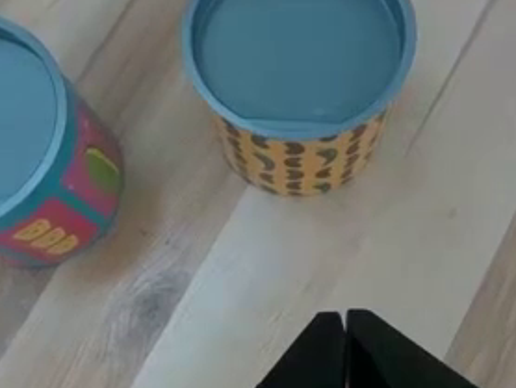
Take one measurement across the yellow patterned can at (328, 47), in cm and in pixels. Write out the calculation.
Real size ~ 6.2 cm
Endpoints: (208, 104), (411, 9)
Apparent size = sqrt((411 - 208)**2 + (104 - 9)**2) = 224 px
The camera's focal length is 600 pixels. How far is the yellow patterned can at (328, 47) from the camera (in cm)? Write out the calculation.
Distance = focal length * real size / apparent size = 600 * 6.2 / 224 = 16.6 cm
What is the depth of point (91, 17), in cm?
22.9
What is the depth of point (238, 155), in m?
0.187
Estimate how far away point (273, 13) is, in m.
0.171
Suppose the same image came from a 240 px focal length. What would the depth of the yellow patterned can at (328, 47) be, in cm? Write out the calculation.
Distance = focal length * real size / apparent size = 240 * 6.2 / 224 = 6.6 cm
